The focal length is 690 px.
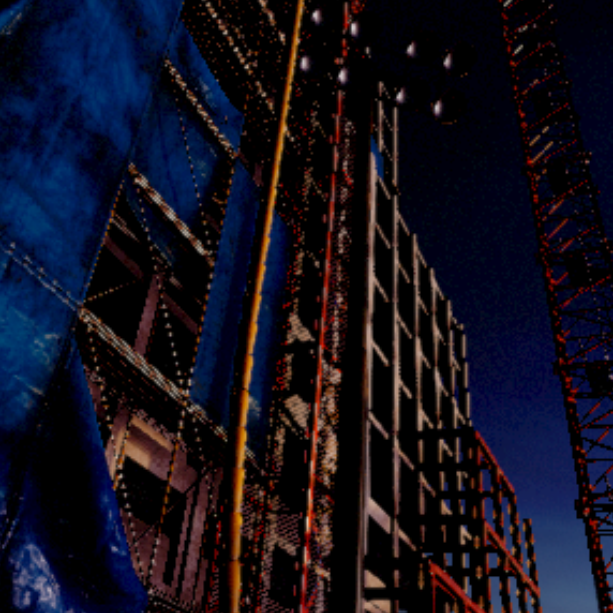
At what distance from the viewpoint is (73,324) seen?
12802 mm

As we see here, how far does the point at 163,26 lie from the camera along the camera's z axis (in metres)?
17.5

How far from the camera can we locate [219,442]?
18122mm

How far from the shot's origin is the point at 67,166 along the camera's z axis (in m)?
13.2

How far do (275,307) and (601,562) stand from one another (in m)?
14.0

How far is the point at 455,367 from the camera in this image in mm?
53531

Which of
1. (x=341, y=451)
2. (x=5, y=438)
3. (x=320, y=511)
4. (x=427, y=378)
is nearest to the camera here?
(x=341, y=451)

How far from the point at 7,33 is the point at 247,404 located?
1019cm

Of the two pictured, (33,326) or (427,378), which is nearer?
(33,326)

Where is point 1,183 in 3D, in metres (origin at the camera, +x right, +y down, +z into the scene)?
(-5.46, -2.20, 11.47)

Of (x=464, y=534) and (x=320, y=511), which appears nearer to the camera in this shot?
(x=320, y=511)

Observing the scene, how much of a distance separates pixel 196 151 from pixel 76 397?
361 inches

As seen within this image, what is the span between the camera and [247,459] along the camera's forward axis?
1840cm

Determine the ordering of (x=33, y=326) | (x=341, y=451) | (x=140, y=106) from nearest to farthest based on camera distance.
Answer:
(x=341, y=451) → (x=33, y=326) → (x=140, y=106)

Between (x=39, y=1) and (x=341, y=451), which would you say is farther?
(x=39, y=1)

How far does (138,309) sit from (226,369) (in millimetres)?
2813

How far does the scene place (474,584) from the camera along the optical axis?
153 ft

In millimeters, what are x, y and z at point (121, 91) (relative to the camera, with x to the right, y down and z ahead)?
(-4388, -5093, 15233)

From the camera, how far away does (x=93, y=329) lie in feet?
44.0

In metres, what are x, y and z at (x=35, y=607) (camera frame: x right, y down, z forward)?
(-4.35, 4.70, 11.04)

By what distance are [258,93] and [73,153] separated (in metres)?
10.7

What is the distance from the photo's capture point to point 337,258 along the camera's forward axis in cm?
2391

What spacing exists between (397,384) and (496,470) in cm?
625
